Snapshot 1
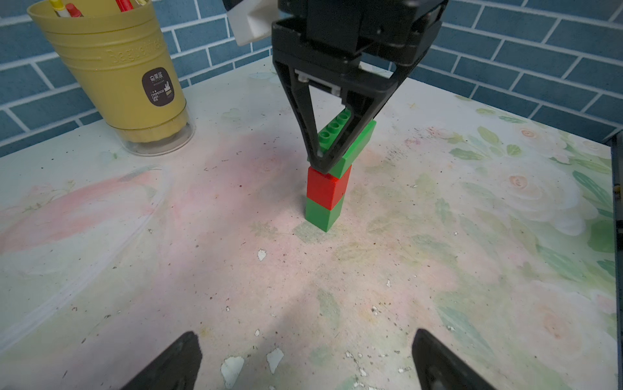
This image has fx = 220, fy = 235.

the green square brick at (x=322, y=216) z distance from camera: 24 centimeters
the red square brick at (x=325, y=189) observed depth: 21 centimeters
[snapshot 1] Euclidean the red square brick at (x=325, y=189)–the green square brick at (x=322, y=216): 4 centimeters
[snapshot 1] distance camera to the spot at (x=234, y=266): 23 centimeters
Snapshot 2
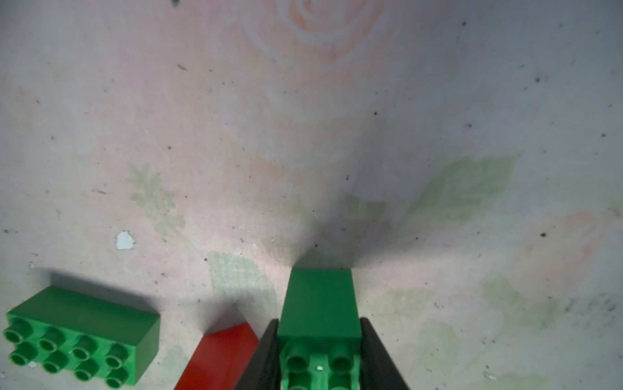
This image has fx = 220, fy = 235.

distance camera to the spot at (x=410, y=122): 9 centimeters
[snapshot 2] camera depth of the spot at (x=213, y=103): 9 centimeters
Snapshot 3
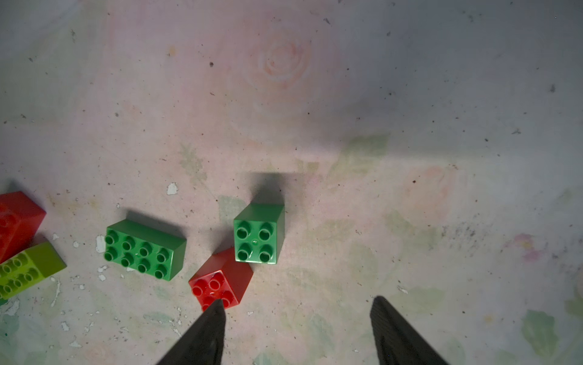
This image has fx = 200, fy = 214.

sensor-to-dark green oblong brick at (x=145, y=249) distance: 19 centimeters
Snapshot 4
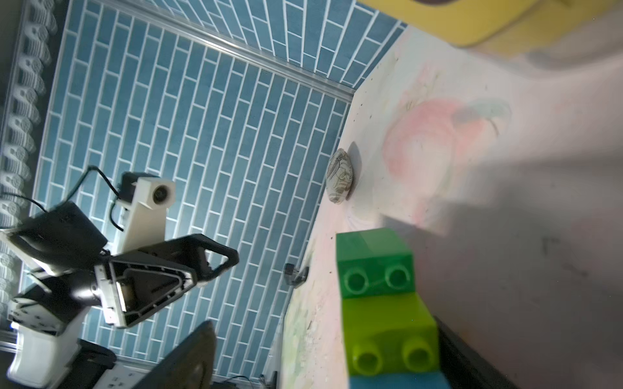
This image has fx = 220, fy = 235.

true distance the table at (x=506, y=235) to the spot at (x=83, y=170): 99 centimeters
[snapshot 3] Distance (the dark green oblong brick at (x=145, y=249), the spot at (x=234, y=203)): 9 centimeters
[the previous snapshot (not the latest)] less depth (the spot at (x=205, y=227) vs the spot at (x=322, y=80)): the spot at (x=322, y=80)
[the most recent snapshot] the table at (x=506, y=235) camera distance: 10 centimeters
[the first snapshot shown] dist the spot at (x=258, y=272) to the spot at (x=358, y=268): 10 centimeters
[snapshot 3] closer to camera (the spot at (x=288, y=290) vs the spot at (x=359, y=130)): the spot at (x=359, y=130)
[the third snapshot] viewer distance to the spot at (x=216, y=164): 18 centimeters
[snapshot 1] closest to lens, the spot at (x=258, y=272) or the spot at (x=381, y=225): the spot at (x=258, y=272)
